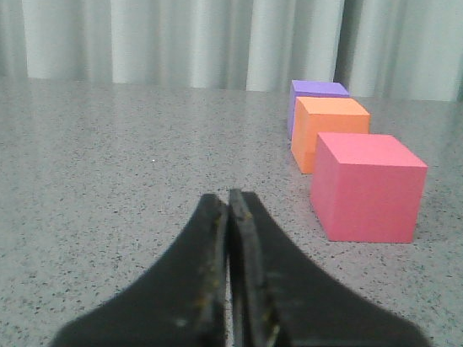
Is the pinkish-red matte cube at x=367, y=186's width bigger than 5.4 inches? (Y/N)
N.
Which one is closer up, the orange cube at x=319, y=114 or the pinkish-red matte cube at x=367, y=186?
The pinkish-red matte cube.
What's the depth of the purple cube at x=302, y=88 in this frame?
18.9 inches.
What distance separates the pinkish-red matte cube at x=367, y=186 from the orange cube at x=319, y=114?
4.4 inches.
